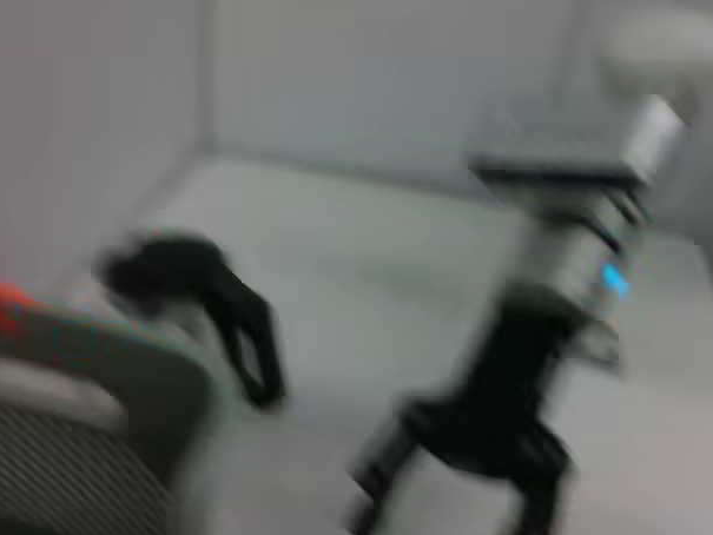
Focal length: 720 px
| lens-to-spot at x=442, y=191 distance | 87.0 centimeters |
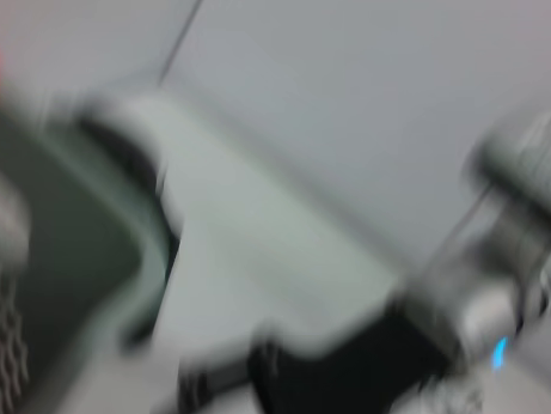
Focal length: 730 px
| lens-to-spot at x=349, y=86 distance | 81.3 centimeters |
